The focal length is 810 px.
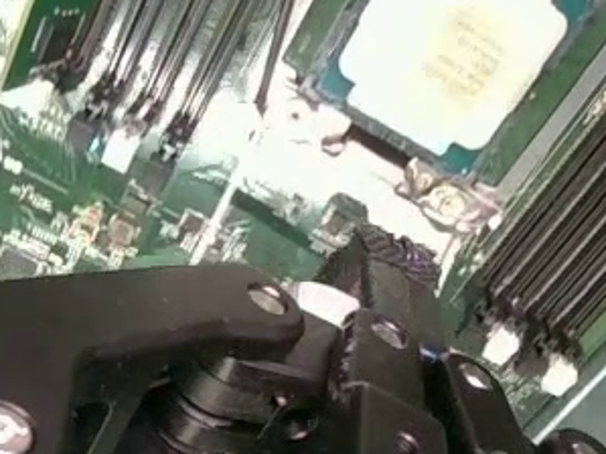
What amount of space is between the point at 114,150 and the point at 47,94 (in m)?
0.020

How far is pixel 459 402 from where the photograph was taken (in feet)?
0.374

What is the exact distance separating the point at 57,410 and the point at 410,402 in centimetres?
5.0

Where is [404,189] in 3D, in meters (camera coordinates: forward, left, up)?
(0.214, -0.027, 0.010)

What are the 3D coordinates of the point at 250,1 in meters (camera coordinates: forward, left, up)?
(0.201, 0.012, 0.054)

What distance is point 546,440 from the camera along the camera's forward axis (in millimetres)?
118

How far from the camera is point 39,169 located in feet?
0.746

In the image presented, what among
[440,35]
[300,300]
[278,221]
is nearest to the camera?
[300,300]

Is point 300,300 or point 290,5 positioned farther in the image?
point 290,5

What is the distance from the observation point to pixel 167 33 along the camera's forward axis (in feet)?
0.674

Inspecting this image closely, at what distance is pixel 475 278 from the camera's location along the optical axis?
0.229m

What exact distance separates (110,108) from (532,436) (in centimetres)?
16.0

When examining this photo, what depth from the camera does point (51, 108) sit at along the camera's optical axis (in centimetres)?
21.9

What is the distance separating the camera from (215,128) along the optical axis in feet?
0.713

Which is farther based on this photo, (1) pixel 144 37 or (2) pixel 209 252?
(2) pixel 209 252

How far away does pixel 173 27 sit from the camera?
20.5 cm

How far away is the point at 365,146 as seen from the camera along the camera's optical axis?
8.26 inches

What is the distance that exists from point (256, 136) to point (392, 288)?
86 mm

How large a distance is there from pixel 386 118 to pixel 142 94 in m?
0.062

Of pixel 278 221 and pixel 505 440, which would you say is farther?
pixel 278 221

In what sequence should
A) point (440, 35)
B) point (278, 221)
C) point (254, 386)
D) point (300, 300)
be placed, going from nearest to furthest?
point (254, 386) < point (300, 300) < point (440, 35) < point (278, 221)

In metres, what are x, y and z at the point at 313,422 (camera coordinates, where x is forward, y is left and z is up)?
(0.111, -0.001, -0.027)

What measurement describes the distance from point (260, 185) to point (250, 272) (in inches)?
4.25
